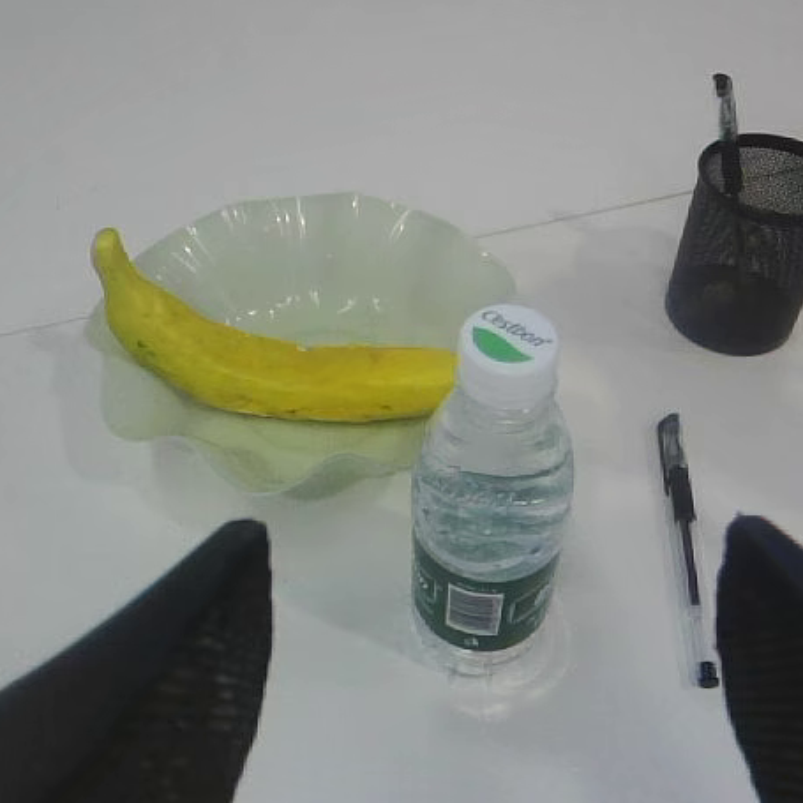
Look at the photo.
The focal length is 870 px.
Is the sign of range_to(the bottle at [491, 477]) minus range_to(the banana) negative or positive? Negative
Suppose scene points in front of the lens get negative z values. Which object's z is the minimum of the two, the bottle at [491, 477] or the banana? The banana
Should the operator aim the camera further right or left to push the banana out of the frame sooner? Right
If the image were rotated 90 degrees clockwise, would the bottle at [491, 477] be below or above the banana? Below
